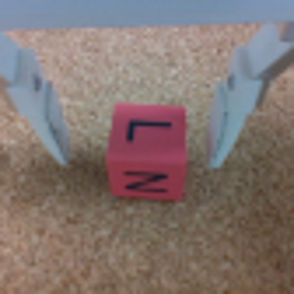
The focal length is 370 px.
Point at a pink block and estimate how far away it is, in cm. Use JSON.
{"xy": [145, 159], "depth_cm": 15.7}
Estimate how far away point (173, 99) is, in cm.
22.6
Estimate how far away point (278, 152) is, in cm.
20.3
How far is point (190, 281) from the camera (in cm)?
15.9
